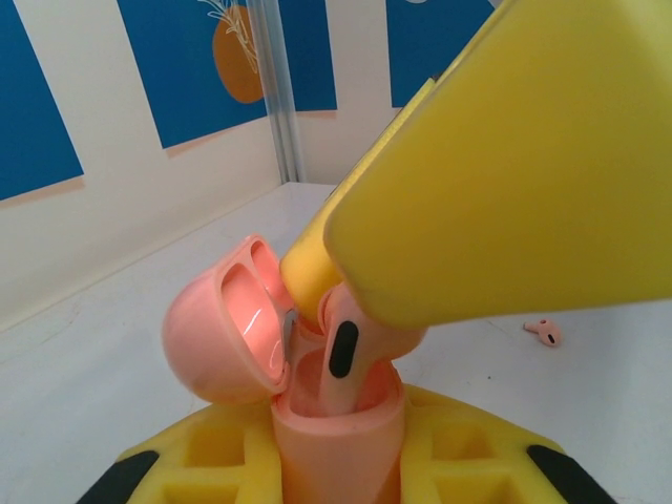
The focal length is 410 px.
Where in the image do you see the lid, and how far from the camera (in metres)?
(215, 347), 0.054 metres

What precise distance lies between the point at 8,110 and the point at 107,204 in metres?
0.150

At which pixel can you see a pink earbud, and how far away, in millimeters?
(342,353), 60 millimeters

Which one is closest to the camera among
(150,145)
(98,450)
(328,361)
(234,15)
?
(328,361)

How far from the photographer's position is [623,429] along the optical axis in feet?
0.838

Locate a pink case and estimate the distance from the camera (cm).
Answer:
(338,433), 5.6 cm

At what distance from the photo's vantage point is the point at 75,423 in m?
0.318

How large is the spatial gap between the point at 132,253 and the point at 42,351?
0.217m

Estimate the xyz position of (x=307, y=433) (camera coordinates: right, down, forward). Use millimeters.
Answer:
(-4, 25, 56)

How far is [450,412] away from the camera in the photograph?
7.0 centimetres

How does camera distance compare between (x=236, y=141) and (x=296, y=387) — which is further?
(x=236, y=141)

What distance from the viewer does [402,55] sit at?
0.663 metres

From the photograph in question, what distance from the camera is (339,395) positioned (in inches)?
2.44

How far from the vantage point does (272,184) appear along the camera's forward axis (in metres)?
0.843

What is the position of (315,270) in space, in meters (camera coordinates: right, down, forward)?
(-0.004, 0.004, 0.078)

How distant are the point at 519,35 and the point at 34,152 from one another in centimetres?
59.0

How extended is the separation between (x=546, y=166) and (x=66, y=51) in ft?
2.041

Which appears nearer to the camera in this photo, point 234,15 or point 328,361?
point 328,361

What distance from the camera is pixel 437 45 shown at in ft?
2.067

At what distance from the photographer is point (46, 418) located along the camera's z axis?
326mm
